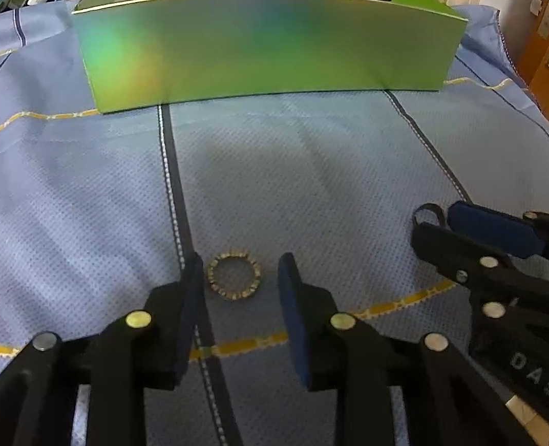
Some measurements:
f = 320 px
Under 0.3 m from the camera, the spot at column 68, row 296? Yes.
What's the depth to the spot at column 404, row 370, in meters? Roughly 0.071 m from the viewpoint.
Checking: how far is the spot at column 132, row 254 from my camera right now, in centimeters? It's about 12.9 cm away.
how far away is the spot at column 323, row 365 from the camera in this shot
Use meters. Estimated at 0.073 m.
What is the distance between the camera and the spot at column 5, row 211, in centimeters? Close to 12.4 cm.
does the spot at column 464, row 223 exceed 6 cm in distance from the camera Yes.
